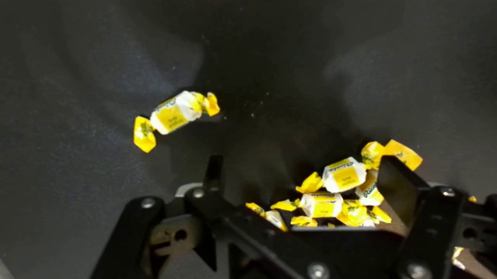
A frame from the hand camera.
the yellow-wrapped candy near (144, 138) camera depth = 0.16 m
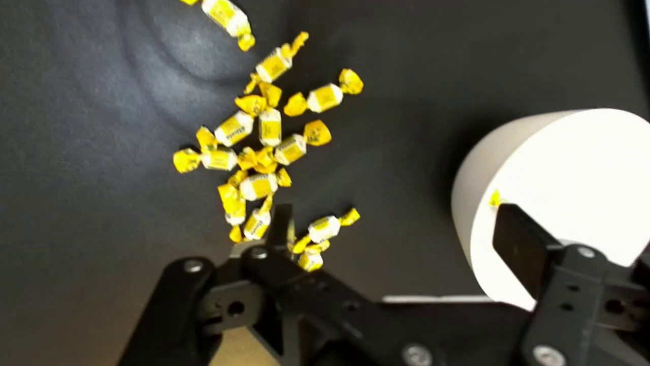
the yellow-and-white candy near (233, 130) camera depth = 0.26 m
